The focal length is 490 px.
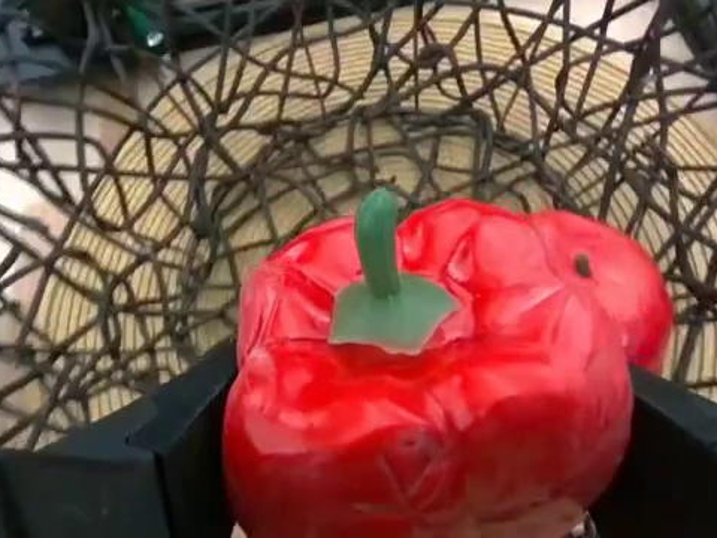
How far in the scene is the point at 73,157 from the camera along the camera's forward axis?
0.283 m

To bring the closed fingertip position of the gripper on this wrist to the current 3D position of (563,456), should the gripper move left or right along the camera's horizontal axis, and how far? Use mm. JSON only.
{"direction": "right", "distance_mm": 19}

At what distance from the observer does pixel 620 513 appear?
78 mm

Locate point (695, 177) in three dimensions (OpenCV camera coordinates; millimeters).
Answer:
(142, -39, 205)

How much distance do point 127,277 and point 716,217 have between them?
0.820 feet

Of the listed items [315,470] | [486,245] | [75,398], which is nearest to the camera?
[315,470]

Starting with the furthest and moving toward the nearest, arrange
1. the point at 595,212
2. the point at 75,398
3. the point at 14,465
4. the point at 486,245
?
the point at 595,212, the point at 75,398, the point at 486,245, the point at 14,465

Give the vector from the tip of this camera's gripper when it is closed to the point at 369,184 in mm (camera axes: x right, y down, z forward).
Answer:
(-4, -63, 143)

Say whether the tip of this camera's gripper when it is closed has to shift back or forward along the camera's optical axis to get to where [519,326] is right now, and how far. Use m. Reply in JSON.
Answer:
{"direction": "back", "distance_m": 0.035}

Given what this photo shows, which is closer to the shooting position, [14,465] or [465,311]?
[14,465]

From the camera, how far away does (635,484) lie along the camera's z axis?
74 mm

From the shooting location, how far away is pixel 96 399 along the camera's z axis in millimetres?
193

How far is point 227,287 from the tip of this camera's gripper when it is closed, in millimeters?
146

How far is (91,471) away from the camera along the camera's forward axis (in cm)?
4.9

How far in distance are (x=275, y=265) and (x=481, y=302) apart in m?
0.037

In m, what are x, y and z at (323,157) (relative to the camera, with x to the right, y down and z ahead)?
(-0.019, -0.060, 0.262)

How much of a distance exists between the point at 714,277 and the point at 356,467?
18.5 centimetres

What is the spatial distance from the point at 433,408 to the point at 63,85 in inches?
13.22

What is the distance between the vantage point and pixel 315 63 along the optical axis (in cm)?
28.2

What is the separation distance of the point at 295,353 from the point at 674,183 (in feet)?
0.648

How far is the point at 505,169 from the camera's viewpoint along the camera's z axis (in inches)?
9.82

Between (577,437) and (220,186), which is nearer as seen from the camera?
(577,437)

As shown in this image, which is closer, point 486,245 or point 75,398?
point 486,245

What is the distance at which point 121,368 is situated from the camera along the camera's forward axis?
0.200 meters

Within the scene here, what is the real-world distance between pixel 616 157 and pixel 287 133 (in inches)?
6.48

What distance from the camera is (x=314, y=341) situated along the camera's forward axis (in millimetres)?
78

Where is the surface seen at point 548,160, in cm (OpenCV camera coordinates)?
(9.8, -5.6, 25.0)
